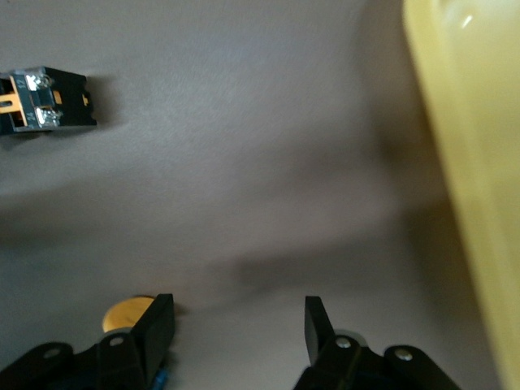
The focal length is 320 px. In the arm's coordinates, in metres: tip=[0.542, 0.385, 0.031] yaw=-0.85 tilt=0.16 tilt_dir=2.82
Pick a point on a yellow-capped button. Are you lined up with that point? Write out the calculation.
Yellow-capped button: pixel (129, 313)
Going straight down, the gripper lands at: (252, 279)
Error right in the image ≈ -0.075 m
Error up in the image ≈ -0.018 m
Image right, in the arm's axes = (cos(yaw), sin(yaw)) = (cos(-0.85), sin(-0.85)) = (0.660, -0.751)
Image up, in the arm's axes = (-sin(yaw), cos(yaw)) = (0.751, 0.660)
Move = error right × image right + error up × image up = -0.075 × (0.660, -0.751) + (-0.018) × (0.751, 0.660) = (-0.063, 0.044) m
New position = tip + move = (0.542, 0.385) + (-0.063, 0.044) = (0.479, 0.429) m
Length of the move = √((-0.063)² + 0.044²) = 0.077 m
Lined up (within 0.02 m)? 0.077 ≥ 0.02, so no
